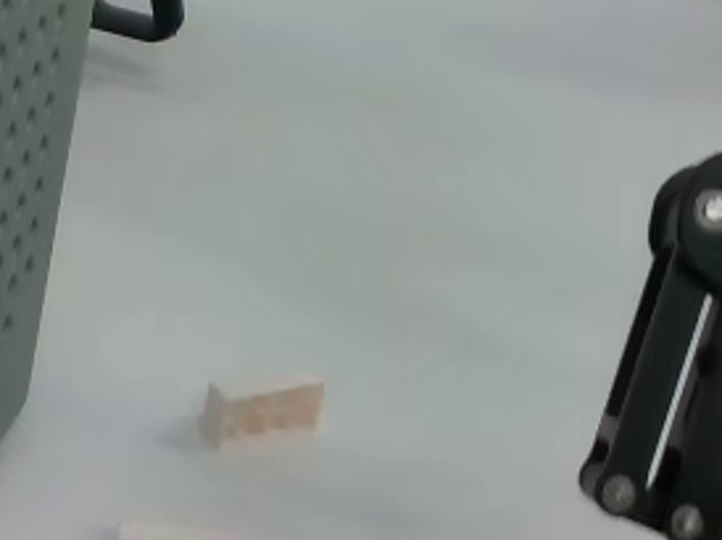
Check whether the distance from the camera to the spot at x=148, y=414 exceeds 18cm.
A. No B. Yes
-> B
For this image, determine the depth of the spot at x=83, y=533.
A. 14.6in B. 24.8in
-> A
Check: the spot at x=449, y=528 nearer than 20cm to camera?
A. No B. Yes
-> A
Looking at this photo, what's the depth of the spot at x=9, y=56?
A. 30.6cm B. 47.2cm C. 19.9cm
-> A
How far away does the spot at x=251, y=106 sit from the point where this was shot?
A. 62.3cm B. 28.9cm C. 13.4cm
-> A
